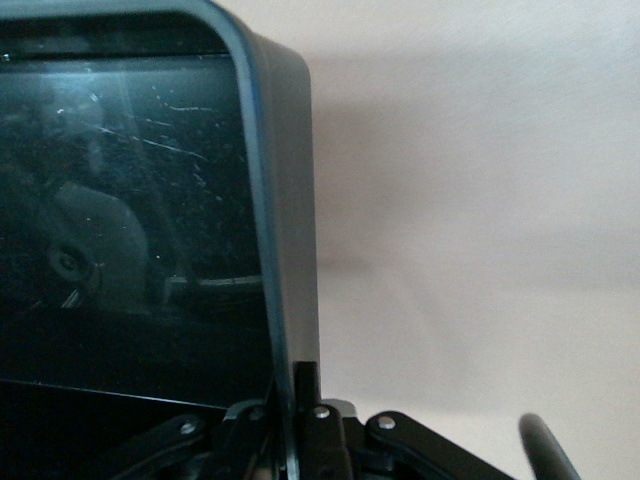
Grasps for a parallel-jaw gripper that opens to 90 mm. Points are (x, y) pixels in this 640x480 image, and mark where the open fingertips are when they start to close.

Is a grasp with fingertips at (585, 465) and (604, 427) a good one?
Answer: No

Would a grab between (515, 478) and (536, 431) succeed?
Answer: No

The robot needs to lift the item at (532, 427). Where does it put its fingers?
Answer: [[531, 450], [552, 411]]

